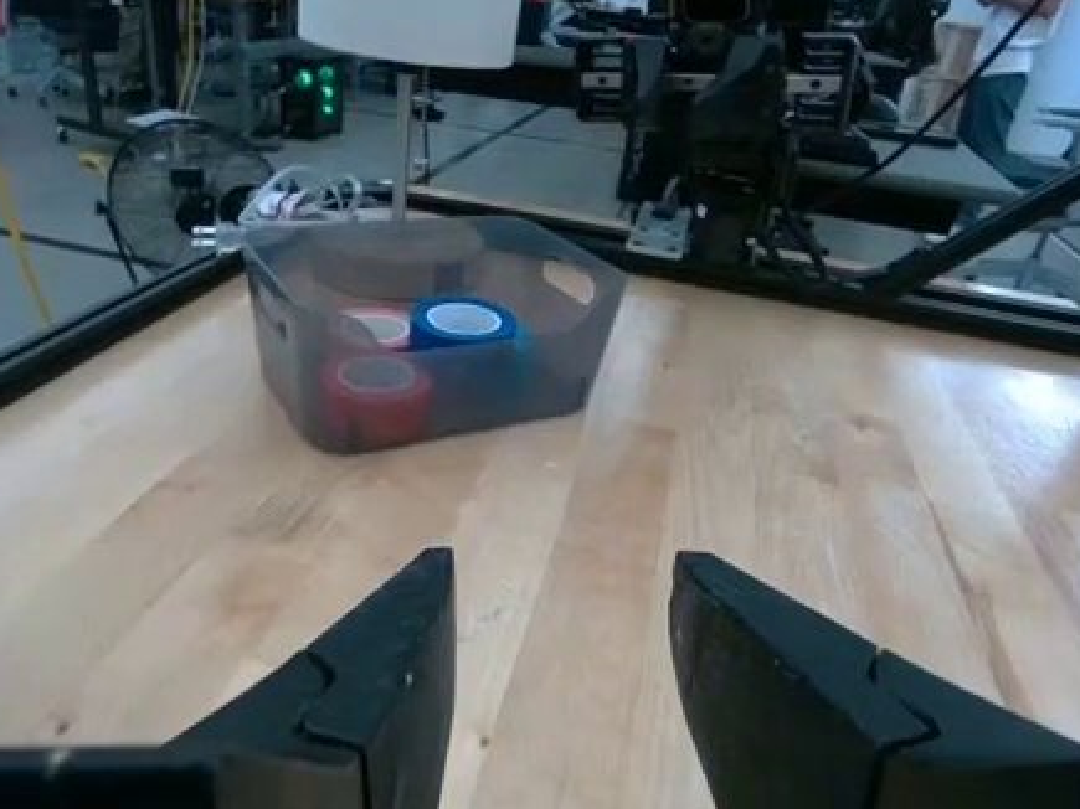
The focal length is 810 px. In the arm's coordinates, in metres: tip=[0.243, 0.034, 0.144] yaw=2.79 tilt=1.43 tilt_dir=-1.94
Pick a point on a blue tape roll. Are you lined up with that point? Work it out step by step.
Blue tape roll: pixel (453, 318)
Spot straight below the gripper: below the picture
Offset right in the picture ≈ -0.018 m
Offset up in the picture ≈ 0.349 m
Picture right, in the arm's axes = (cos(yaw), sin(yaw)) = (cos(2.79), sin(2.79)) = (-0.939, 0.344)
Picture up, in the arm's axes = (-sin(yaw), cos(yaw)) = (-0.344, -0.939)
Move = offset right * picture right + offset up * picture up = -0.018 * (-0.939, 0.344) + 0.349 * (-0.344, -0.939) = (-0.103, -0.334) m
Goal = tip + move = (0.243, 0.034) + (-0.103, -0.334) = (0.140, -0.300) m
Distance to move = sqrt((-0.103)^2 + (-0.334)^2) = 0.350 m
Lined up (within 0.02 m)? 0.350 >= 0.02, so no
